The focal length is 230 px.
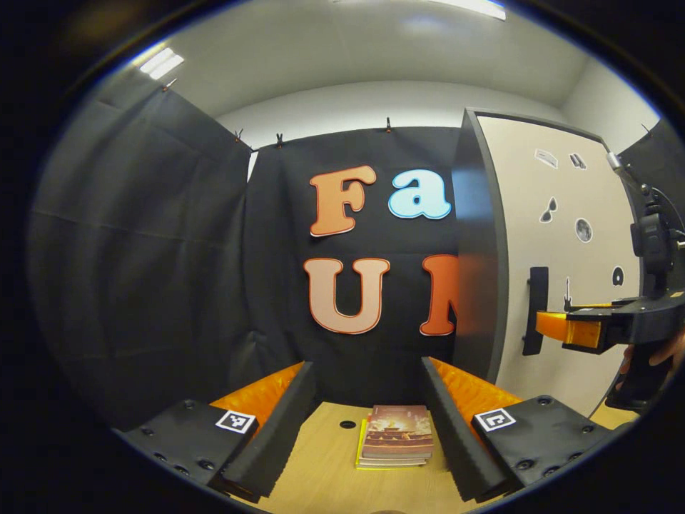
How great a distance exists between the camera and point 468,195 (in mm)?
431

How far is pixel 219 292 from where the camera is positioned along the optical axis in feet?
2.269

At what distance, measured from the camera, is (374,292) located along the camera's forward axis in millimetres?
750

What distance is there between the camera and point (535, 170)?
25.1 cm

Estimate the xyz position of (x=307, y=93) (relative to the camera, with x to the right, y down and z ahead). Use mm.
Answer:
(-323, -1459, 1344)

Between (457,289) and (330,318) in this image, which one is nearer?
(457,289)

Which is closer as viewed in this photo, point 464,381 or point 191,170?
point 464,381

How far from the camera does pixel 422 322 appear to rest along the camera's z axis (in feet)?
2.269

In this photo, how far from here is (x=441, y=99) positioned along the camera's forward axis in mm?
1075

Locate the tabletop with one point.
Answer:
(332, 478)

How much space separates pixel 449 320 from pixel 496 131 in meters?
0.628

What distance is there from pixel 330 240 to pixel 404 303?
14.19 inches

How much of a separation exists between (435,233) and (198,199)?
0.821 metres

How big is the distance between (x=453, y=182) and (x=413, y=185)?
8.21 inches

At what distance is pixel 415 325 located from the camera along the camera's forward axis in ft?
2.291

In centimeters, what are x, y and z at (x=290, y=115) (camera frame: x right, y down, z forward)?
(-40.8, -114.1, 130.7)

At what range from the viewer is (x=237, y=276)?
784 millimetres

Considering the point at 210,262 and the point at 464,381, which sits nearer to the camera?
the point at 464,381
